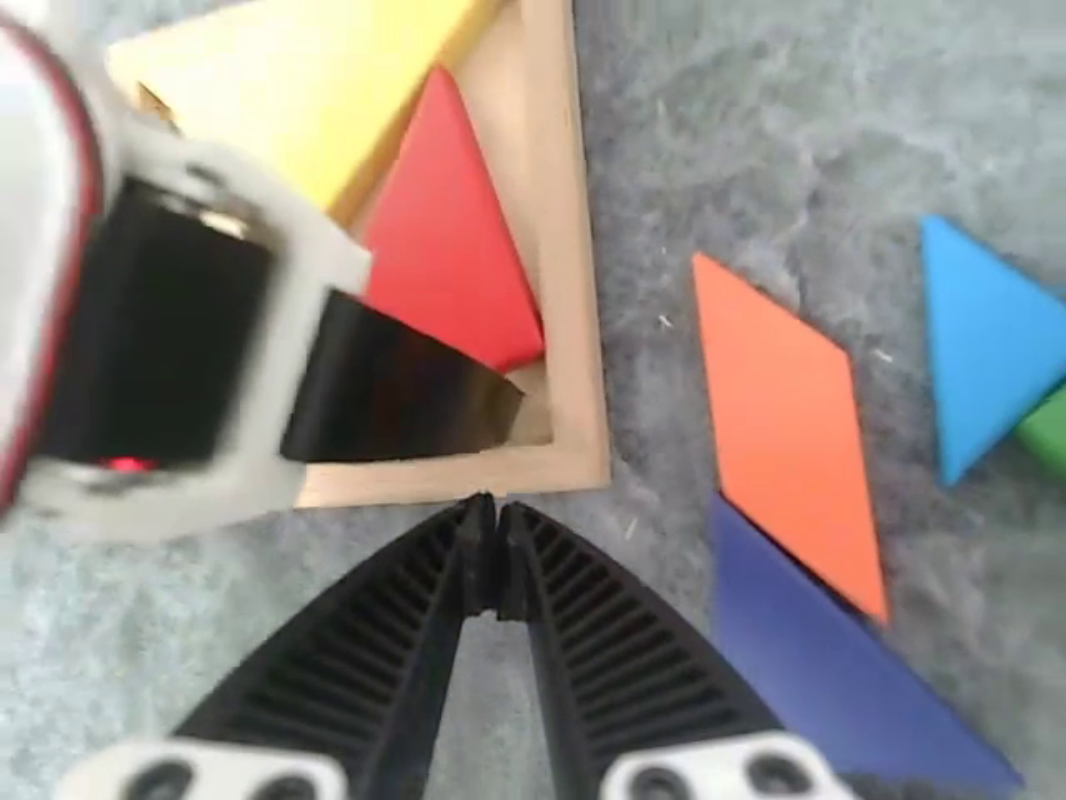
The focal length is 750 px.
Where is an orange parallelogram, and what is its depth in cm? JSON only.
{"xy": [785, 434], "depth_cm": 13.9}
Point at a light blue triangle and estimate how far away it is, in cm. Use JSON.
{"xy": [983, 344], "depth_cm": 13.1}
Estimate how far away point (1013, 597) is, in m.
0.133
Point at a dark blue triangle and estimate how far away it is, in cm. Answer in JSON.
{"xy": [815, 669], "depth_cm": 13.5}
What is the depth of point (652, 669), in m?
0.089
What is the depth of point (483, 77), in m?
0.171
